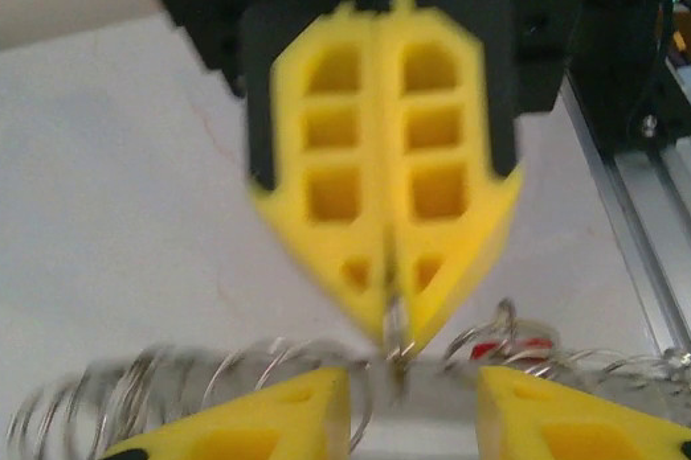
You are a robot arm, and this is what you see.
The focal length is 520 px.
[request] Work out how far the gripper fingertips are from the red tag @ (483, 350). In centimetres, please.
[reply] roughly 21.2 cm
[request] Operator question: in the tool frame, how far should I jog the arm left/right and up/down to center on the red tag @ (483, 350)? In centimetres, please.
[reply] right 4.2 cm and down 13.3 cm
